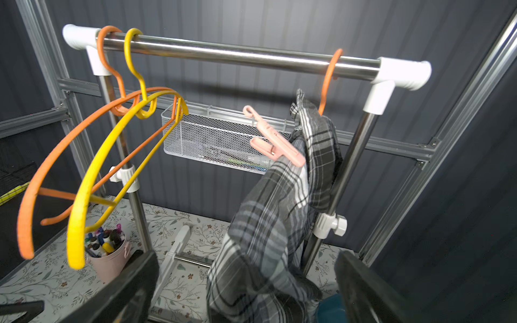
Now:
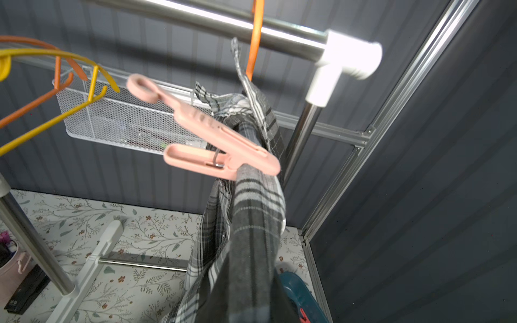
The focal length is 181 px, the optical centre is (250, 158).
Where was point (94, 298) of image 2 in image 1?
[171, 288]
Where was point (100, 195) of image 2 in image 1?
[173, 205]
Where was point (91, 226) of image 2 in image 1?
[167, 229]
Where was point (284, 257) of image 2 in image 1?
hidden
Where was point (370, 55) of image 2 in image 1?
[420, 70]
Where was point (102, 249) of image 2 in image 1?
[177, 248]
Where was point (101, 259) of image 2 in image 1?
[176, 256]
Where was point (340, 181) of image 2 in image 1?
[402, 199]
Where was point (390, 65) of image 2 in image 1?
[450, 76]
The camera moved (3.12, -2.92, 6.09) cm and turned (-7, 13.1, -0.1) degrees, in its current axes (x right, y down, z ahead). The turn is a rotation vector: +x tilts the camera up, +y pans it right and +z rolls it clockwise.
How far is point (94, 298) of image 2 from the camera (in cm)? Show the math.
Same point in image 1: (171, 288)
Lens distortion: small, but non-square pixels can throw off triangulation
Depth ≈ 46.2 cm
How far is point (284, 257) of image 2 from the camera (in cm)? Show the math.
Same point in image 1: hidden, so can't triangulate
Depth ≈ 67.0 cm
